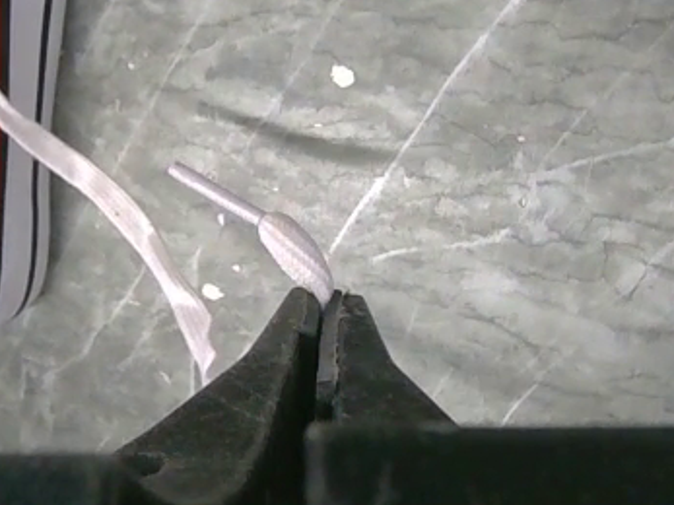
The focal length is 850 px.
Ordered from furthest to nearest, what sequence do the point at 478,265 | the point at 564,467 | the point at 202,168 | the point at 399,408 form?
the point at 202,168
the point at 478,265
the point at 399,408
the point at 564,467

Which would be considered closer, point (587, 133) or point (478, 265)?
point (587, 133)

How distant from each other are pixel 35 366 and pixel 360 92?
7.58 inches

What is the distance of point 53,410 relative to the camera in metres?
0.359

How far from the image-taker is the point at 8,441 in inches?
14.93

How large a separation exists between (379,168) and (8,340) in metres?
0.190

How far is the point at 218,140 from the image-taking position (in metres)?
0.273

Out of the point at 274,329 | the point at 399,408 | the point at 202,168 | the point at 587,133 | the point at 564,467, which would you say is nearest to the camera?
the point at 564,467

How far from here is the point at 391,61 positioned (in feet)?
0.782

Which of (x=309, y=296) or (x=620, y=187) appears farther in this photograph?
(x=620, y=187)

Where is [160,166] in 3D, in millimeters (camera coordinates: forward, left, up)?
(287, 60, 30)

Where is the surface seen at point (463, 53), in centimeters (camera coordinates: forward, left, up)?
(22.9, -3.5, 5.5)

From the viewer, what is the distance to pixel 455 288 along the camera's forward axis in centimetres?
25.8

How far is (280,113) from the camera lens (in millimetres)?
260

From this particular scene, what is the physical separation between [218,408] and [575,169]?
0.163 metres

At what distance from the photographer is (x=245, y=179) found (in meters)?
0.274

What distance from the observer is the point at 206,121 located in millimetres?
272

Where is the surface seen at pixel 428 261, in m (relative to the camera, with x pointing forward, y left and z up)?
(0.258, -0.028, -0.002)

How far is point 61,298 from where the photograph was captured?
13.04 inches

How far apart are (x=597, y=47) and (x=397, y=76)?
0.185 feet

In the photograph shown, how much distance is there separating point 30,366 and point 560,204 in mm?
232

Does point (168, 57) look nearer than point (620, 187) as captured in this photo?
No

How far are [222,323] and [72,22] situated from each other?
115 mm
